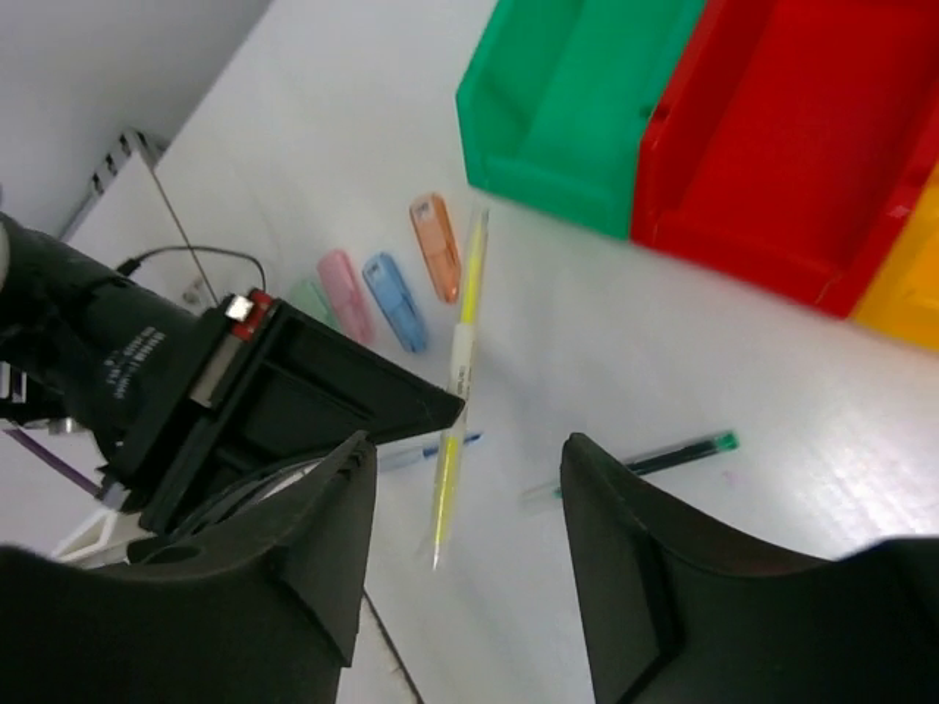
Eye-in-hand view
closer to TCP (the thin yellow pen at (464,336)/the yellow bin at (898,307)): the thin yellow pen
measured depth of the blue pen at (383,277): 435mm
L/R of the joined green bin at (565,79) w.r.t. gripper: right
the joined green bin at (565,79) depth (from camera): 391mm
the blue pen at (383,277) horizontal side vs hand: left
